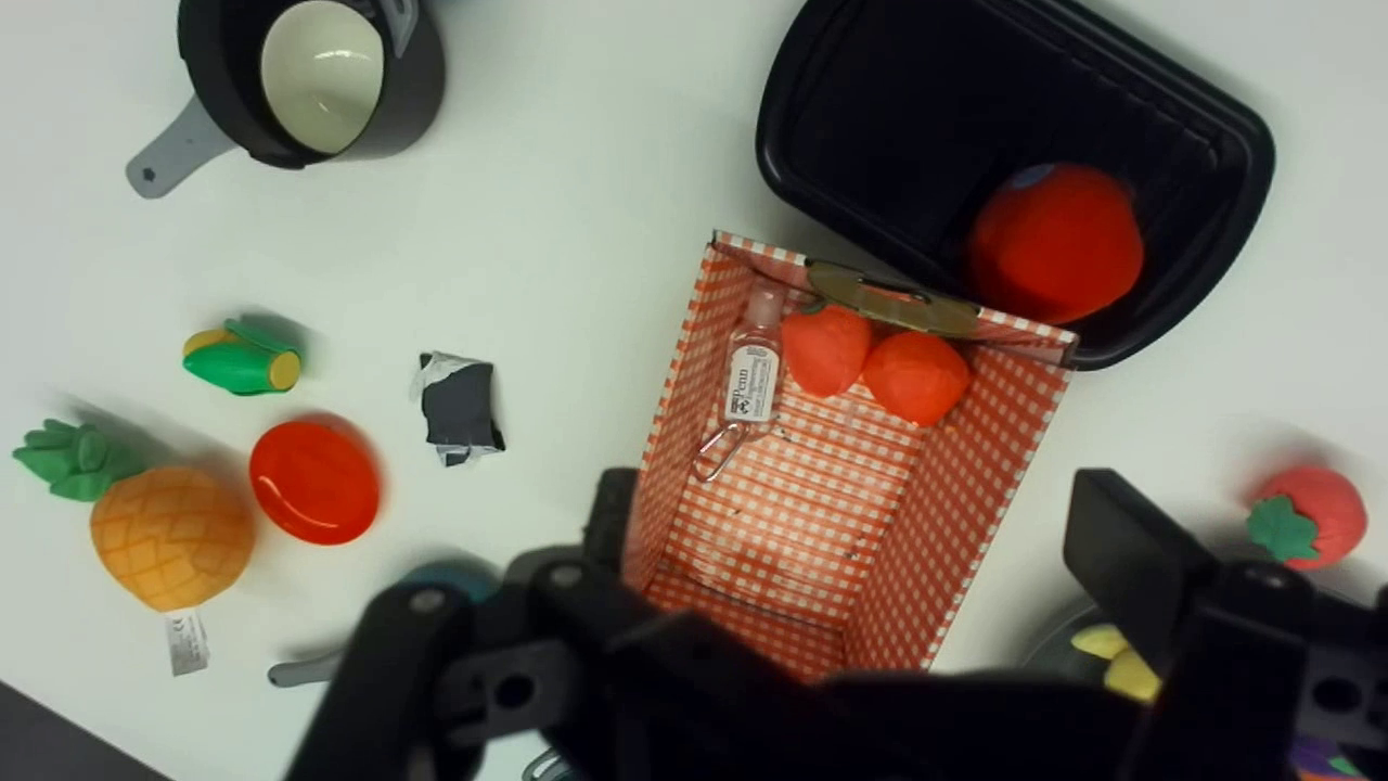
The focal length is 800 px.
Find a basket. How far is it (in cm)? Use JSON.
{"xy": [821, 549], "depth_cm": 51.5}
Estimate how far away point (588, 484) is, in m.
0.535
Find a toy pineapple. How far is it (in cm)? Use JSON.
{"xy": [170, 522], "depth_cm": 51.8}
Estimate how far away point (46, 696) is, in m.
0.682
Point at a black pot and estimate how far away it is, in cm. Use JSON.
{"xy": [229, 117], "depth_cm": 42.5}
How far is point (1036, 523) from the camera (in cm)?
49.4
